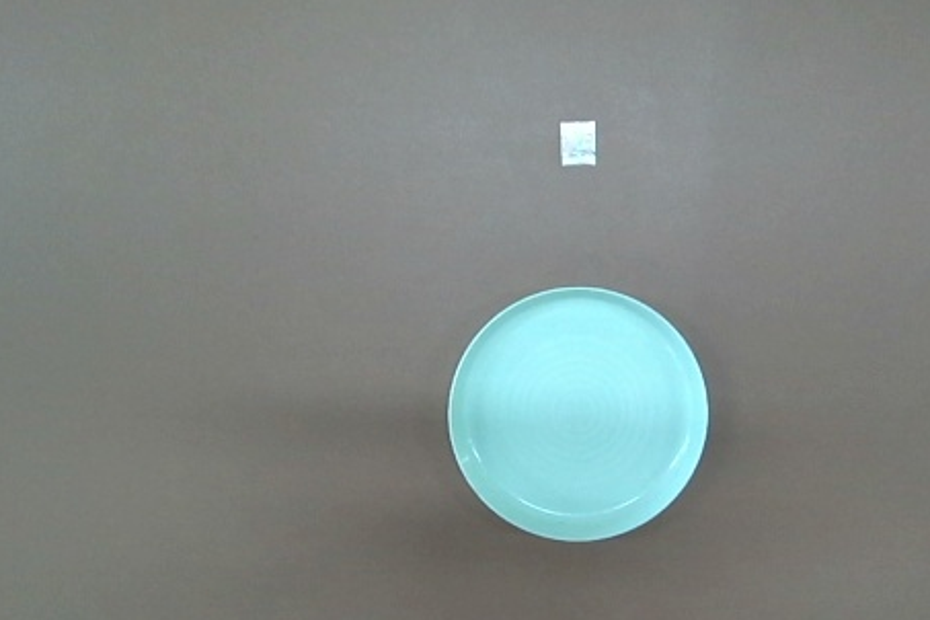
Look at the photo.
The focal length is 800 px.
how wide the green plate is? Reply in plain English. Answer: 7.2 in wide.
